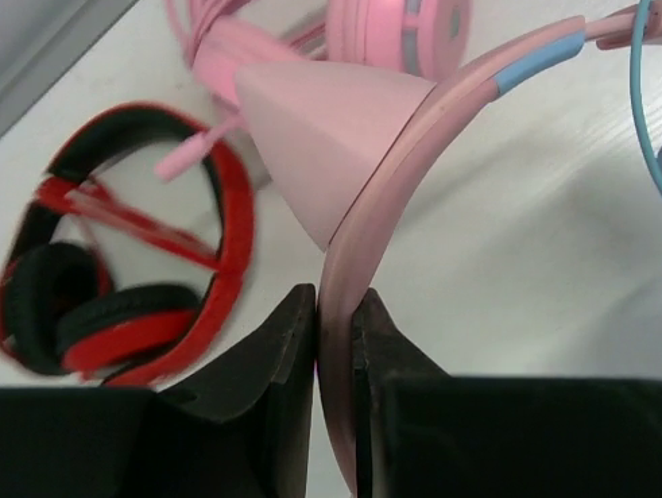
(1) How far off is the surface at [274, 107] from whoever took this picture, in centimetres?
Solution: 13.0 centimetres
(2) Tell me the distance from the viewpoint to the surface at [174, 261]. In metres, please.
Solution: 0.378 metres
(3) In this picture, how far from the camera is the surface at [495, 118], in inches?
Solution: 12.0 inches
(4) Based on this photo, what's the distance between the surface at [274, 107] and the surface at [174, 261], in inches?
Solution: 10.6 inches
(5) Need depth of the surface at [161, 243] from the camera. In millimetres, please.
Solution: 331 millimetres
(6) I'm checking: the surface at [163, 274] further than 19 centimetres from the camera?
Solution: yes
